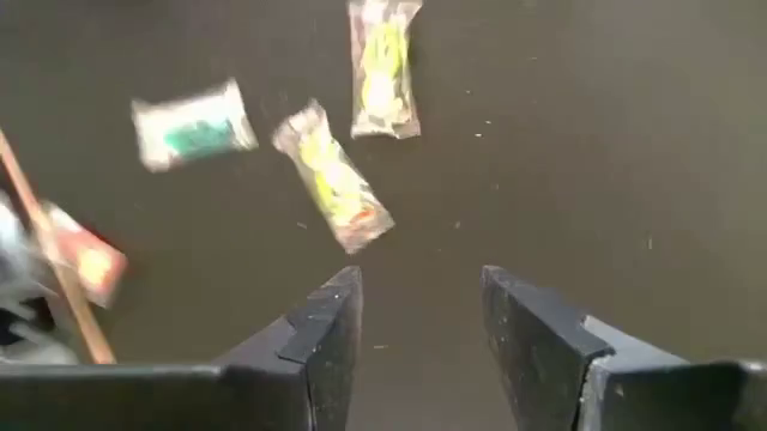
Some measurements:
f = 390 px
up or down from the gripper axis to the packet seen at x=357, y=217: down
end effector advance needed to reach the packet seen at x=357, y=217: 10.5 centimetres
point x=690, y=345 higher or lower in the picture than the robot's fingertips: lower
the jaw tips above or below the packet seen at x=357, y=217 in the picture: below
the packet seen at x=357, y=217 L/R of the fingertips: left
